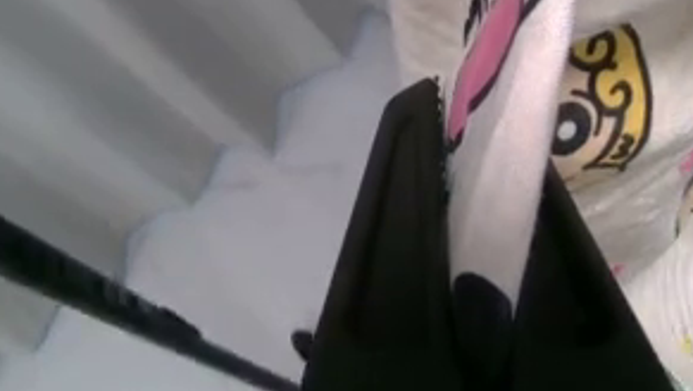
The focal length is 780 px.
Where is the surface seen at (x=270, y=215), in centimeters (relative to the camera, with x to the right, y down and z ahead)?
(-14.2, 3.7, 150.1)

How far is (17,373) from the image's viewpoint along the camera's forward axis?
1.585 meters

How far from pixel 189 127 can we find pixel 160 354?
42.8cm

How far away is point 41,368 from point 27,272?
3.301ft

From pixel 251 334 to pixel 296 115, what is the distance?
0.452 m

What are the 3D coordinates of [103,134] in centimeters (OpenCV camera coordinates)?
(-42.8, -11.0, 139.2)

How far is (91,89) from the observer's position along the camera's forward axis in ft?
4.387

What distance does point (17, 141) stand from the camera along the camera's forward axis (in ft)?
4.462

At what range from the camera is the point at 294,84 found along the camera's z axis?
1.612 m

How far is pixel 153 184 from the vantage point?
1.527m

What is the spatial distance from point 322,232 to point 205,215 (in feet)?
0.899

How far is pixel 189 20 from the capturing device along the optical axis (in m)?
1.353

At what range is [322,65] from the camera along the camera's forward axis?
159.1 cm

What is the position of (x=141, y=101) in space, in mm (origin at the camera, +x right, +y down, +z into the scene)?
(-370, -173, 1421)

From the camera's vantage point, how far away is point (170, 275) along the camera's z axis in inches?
60.67

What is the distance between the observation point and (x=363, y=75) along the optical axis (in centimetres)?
155.0
